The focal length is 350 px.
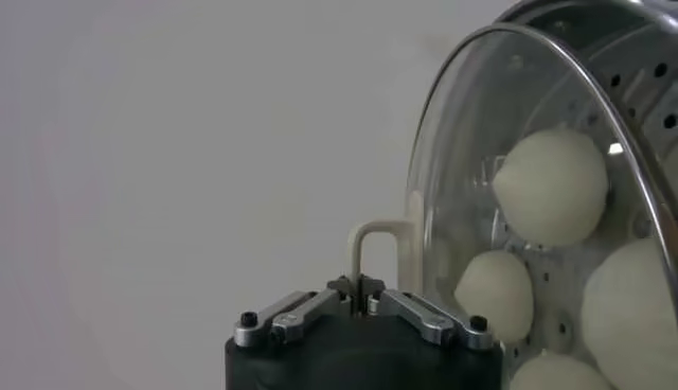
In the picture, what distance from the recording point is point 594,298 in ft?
0.493

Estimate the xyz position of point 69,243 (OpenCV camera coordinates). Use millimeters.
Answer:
(-392, 67, 498)

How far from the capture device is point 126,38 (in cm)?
52.8

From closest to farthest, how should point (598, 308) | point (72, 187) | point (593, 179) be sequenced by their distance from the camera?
point (598, 308) → point (593, 179) → point (72, 187)

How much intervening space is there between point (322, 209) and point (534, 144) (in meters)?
0.347

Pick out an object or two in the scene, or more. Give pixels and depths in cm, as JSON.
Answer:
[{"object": "buns", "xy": [550, 187], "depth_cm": 19.0}]

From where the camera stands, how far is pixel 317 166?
515 millimetres

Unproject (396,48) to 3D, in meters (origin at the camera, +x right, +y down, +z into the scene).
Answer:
(0.086, -0.228, 0.535)

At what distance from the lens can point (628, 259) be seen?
0.145 m

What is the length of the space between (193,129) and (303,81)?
0.180 meters

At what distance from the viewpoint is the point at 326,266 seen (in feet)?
1.682

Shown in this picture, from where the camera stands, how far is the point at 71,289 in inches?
19.42

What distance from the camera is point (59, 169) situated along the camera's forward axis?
50.6 cm

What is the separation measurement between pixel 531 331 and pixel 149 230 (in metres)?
0.494

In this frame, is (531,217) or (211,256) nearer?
(531,217)

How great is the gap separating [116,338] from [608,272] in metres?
0.587

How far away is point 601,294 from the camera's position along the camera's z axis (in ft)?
0.487
